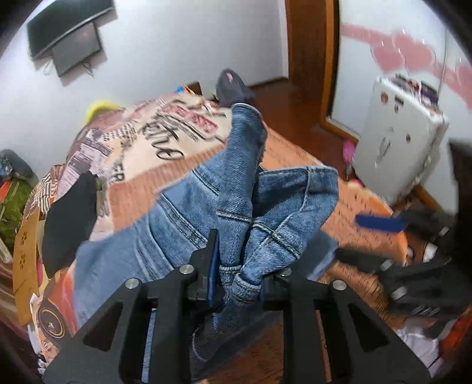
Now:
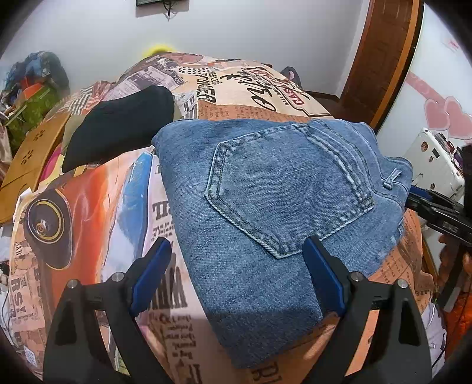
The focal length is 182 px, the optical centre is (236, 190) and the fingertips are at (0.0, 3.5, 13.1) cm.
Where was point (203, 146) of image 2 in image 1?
[85, 276]
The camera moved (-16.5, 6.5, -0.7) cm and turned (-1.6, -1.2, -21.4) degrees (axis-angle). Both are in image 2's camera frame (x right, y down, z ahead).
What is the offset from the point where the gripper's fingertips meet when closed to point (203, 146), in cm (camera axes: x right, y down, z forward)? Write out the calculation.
Same point in image 1: (85, 276)
Lens distortion: too large to triangulate
Estimated depth ≈ 15.3 cm
Right of the camera ≈ -2.9 cm
Down from the camera ≈ -3.8 cm
From the fingertips = (right, down, depth) - fingertips = (-2.9, -3.8, 15.3) - (0.0, 3.5, 13.1) = (-2.9, -7.3, 2.2) cm
Would closing now pinch that exact spot? no
